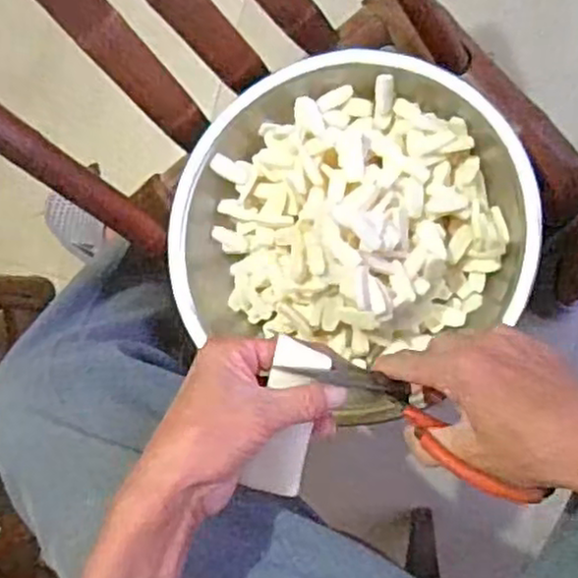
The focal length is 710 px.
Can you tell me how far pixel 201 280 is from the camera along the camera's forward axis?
0.699 m

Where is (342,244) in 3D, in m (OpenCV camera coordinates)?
(0.046, -0.039, 0.597)

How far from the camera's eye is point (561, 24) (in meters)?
0.972

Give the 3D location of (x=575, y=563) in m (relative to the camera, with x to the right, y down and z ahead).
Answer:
(0.186, 0.178, 0.455)

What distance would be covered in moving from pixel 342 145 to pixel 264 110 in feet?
0.416

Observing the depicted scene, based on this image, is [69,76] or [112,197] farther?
[69,76]

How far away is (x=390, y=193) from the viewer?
2.080 feet

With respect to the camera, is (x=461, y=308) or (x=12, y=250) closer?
(x=461, y=308)

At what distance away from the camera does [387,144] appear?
2.192 feet

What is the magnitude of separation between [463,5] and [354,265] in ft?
2.117

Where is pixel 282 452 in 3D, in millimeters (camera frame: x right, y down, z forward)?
(-3, 109, 485)

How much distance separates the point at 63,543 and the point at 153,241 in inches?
11.07

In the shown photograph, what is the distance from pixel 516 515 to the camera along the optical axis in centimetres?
92.6

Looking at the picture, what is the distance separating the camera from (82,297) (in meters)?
0.729

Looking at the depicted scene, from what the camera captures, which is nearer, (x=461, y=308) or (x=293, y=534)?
(x=293, y=534)

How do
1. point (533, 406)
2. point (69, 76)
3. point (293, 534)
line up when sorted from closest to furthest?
point (533, 406) < point (293, 534) < point (69, 76)

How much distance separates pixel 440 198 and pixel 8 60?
2.522ft

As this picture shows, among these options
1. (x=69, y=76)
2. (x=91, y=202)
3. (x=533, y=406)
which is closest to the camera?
(x=533, y=406)

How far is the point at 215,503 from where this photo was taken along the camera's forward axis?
44.4cm

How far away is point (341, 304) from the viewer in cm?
64.0

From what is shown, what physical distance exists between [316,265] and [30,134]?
26.1 centimetres

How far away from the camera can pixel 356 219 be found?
584 millimetres

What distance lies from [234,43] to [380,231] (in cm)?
23.7
